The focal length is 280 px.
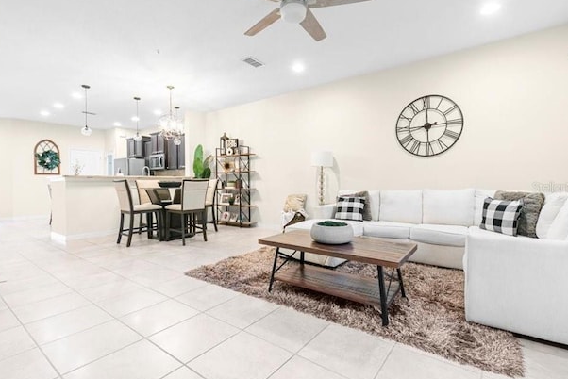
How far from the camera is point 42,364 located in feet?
5.12

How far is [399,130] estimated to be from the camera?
420 centimetres

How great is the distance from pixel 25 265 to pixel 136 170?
468 cm

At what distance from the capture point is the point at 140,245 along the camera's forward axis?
14.4 feet

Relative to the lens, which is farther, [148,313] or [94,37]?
[94,37]

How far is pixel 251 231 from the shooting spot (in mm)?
5565

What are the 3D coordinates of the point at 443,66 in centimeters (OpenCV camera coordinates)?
(225, -173, 383)

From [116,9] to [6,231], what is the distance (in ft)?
19.0

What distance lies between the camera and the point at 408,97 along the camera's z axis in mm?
4125

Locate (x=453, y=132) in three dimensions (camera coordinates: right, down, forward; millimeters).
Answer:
(2347, -791, 3782)

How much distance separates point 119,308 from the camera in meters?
2.22

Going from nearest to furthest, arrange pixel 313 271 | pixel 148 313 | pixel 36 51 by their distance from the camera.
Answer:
pixel 148 313
pixel 313 271
pixel 36 51

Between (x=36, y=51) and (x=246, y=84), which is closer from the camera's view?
(x=36, y=51)

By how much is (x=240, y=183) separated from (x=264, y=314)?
4.25 meters

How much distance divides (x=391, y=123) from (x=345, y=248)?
9.32 feet

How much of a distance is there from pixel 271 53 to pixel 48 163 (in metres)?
7.95

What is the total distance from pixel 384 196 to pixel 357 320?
241 centimetres

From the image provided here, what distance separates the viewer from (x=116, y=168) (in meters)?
8.28

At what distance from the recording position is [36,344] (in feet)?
5.74

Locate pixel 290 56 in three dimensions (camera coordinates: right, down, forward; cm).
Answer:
(9, -190, 391)

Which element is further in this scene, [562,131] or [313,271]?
[562,131]

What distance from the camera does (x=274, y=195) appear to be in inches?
229

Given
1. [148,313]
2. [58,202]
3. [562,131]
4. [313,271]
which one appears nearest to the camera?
[148,313]
